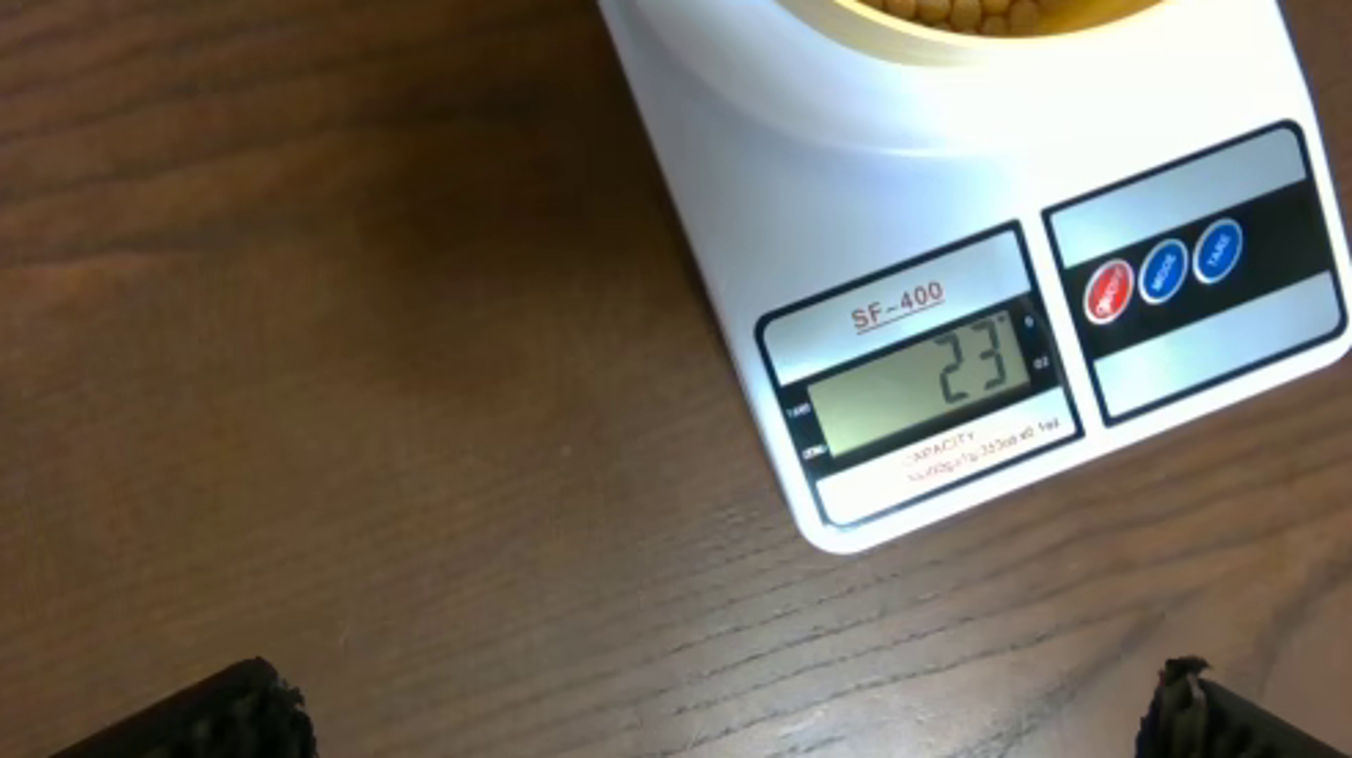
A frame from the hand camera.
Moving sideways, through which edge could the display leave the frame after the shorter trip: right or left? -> right
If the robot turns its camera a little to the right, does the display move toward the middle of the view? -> yes
